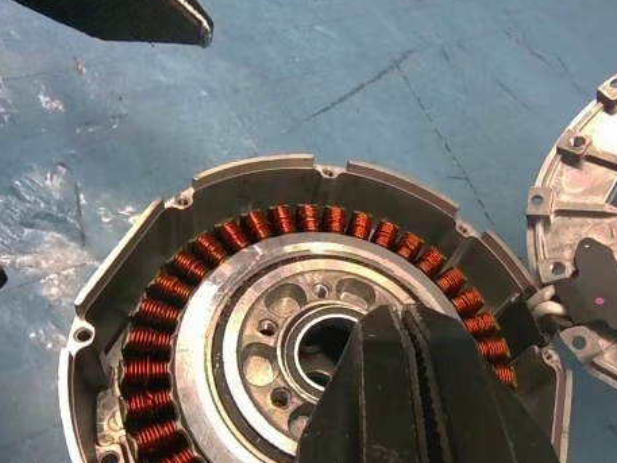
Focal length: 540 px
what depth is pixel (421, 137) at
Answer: 188 millimeters
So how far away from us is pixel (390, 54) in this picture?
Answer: 211 millimeters
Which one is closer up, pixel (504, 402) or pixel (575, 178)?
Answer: pixel (504, 402)
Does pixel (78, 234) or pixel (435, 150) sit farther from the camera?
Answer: pixel (435, 150)
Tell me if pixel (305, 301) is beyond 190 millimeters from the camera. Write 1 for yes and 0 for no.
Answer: 0
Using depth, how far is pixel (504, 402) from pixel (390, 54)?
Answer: 171 millimeters
